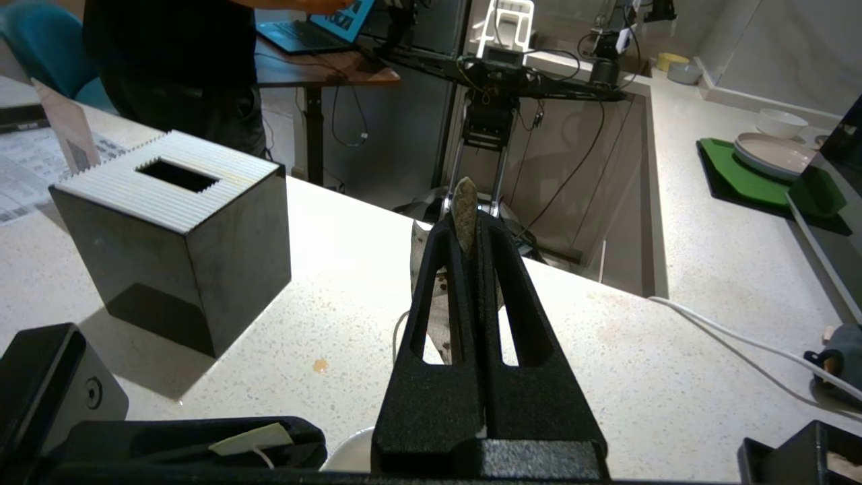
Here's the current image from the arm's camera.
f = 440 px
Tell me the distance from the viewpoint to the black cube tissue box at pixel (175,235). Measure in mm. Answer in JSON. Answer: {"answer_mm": 334}
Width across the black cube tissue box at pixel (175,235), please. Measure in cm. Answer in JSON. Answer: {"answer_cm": 19.9}
